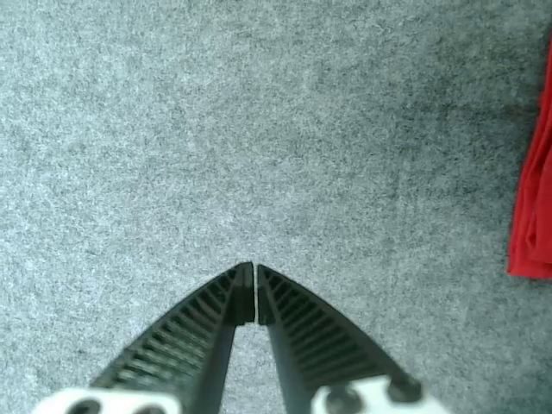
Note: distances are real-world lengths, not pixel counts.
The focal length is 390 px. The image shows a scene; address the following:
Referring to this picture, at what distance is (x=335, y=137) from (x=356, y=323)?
4.86 inches

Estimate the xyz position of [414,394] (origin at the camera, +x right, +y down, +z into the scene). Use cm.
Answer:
(2.7, 3.6, 7.5)

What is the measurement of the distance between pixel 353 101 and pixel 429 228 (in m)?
0.093

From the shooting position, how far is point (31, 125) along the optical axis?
0.973ft

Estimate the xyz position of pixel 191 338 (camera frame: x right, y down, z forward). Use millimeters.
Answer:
(-20, 32, 95)

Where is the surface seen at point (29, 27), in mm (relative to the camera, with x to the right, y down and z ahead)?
(-181, -134, 288)

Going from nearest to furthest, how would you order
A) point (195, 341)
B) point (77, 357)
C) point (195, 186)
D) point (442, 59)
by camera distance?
point (195, 341), point (442, 59), point (195, 186), point (77, 357)

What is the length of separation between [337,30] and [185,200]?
0.150 metres

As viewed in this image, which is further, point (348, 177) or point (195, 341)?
point (348, 177)

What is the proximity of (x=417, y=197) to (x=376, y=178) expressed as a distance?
27 mm

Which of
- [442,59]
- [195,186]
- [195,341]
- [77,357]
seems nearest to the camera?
[195,341]

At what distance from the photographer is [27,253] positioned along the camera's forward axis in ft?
1.017

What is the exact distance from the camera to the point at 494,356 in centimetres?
24.3

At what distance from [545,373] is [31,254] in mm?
372

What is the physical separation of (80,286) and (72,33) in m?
0.188

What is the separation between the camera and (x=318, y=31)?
0.245 meters

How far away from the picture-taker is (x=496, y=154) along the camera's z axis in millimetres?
232

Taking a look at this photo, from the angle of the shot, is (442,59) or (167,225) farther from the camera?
(167,225)

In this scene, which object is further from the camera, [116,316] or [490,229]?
[116,316]

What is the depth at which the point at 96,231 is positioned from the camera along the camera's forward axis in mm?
295

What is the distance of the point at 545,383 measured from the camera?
0.239 meters

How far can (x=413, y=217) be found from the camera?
246mm

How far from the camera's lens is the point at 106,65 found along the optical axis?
0.913 feet
